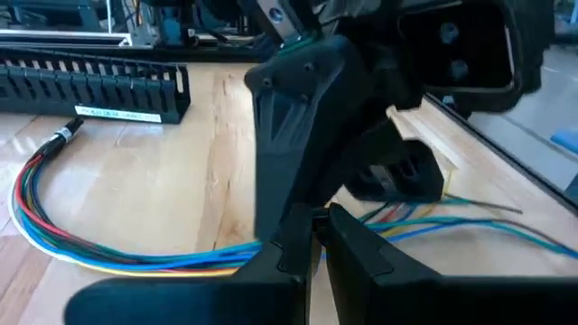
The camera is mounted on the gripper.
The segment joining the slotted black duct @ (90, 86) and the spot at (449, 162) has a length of 0.369 metres.
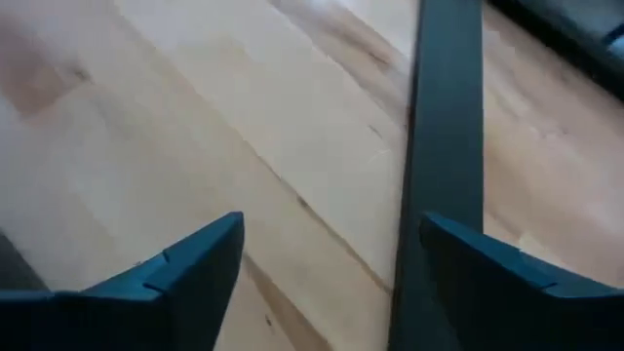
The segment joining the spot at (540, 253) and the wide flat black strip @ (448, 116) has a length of 0.106 metres.
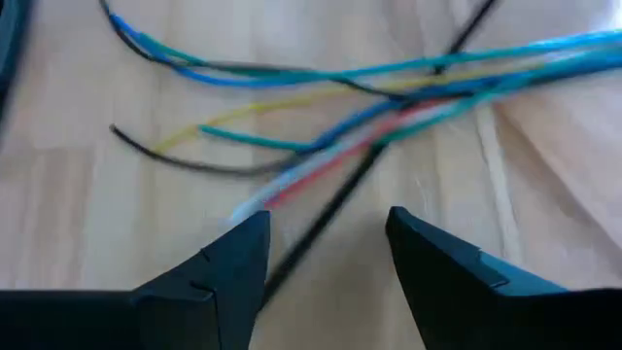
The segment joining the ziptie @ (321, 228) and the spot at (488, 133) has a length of 0.072 metres.
